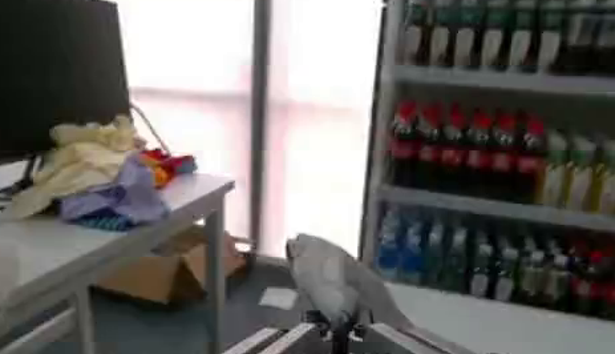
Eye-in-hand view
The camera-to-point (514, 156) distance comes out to 1.3 meters.
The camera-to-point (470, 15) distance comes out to 1.3 meters.
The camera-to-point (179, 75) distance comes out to 2.2 meters.
